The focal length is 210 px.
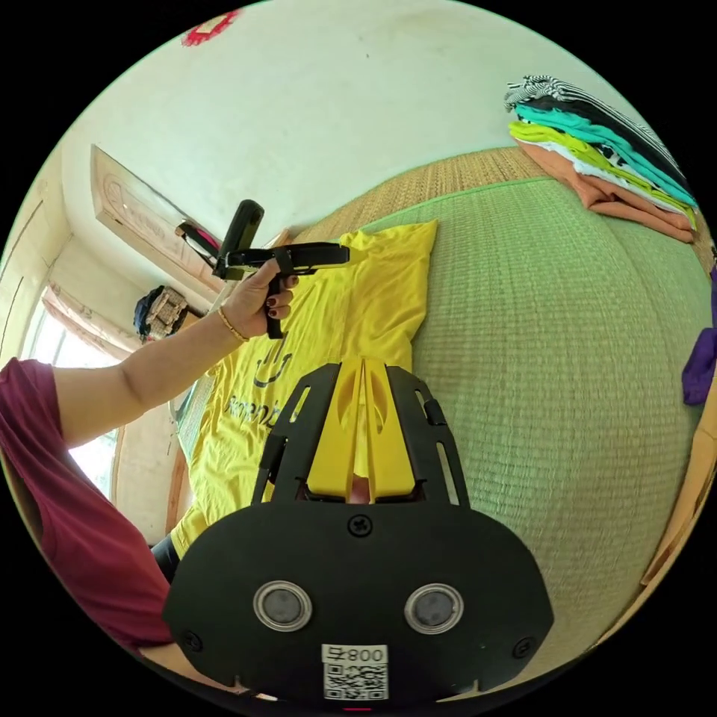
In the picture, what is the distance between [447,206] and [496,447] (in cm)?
39.9

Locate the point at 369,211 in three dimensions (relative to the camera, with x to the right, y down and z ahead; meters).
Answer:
(0.019, -0.417, 0.484)

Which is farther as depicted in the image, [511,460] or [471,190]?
[471,190]

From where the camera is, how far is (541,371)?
13.8 cm

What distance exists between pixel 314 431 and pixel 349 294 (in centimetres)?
30.2

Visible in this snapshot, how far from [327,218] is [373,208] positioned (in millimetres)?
285

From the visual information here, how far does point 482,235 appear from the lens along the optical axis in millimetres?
235

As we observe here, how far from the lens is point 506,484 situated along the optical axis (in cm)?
12.1

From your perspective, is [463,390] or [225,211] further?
[225,211]

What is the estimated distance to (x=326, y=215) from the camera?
0.721 metres

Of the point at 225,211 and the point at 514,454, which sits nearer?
the point at 514,454

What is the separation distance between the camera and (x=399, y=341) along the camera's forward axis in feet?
0.740

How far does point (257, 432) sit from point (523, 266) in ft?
1.496

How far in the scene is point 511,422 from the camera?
0.459 ft

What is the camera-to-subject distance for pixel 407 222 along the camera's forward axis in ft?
1.157

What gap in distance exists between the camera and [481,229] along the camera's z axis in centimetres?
24.0

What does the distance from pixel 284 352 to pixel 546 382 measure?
16.13 inches

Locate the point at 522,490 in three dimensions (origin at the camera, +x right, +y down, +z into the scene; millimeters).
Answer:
(120, 94, 111)

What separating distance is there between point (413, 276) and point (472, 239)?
0.350 feet

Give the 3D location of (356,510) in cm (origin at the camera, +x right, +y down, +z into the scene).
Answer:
(-0.2, 3.9, 4.8)

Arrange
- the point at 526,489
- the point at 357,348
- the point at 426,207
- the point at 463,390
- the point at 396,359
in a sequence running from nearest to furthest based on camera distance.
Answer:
the point at 526,489 < the point at 463,390 < the point at 396,359 < the point at 357,348 < the point at 426,207

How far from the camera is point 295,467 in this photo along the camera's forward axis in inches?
2.48

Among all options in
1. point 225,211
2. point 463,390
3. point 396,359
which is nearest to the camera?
point 463,390
